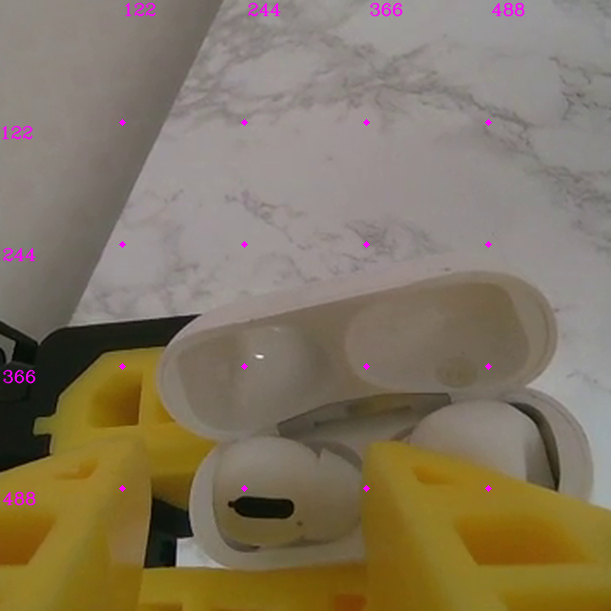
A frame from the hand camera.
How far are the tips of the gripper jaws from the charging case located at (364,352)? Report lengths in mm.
~22 millimetres.
